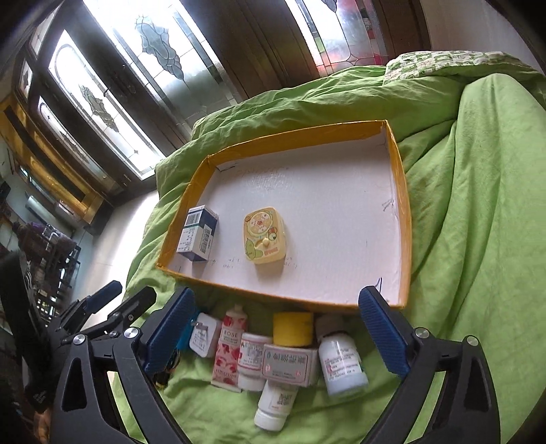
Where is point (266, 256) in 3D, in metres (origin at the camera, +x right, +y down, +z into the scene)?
(-0.010, 0.027, 0.227)

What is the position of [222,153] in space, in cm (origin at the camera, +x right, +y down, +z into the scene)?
(-9.2, -13.6, 34.2)

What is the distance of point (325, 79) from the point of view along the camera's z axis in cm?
36.8

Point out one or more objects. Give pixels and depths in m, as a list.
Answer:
- pink rose-printed tube (230, 349): 0.197 m
- small white bottle (274, 406): 0.141 m
- yellow-capped container (293, 328): 0.173 m
- pale flat box (290, 364): 0.151 m
- larger white bottle (341, 363): 0.135 m
- small yellow case (263, 240): 0.232 m

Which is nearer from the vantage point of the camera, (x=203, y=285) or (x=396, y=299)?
(x=396, y=299)

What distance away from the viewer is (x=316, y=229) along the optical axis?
23.6 centimetres

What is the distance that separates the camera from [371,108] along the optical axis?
24.0cm

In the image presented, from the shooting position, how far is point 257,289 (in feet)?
0.76

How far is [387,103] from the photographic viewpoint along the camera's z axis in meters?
0.22

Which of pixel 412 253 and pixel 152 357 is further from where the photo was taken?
pixel 412 253

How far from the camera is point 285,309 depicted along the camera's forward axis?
20.5 cm

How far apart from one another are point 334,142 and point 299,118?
7.3cm

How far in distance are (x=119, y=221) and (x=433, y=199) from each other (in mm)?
2447

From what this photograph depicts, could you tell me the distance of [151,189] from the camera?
66.81 inches

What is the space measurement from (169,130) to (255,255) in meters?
1.34

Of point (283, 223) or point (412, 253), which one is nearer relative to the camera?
point (412, 253)

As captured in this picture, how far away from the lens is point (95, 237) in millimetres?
1954

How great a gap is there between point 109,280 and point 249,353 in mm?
1785
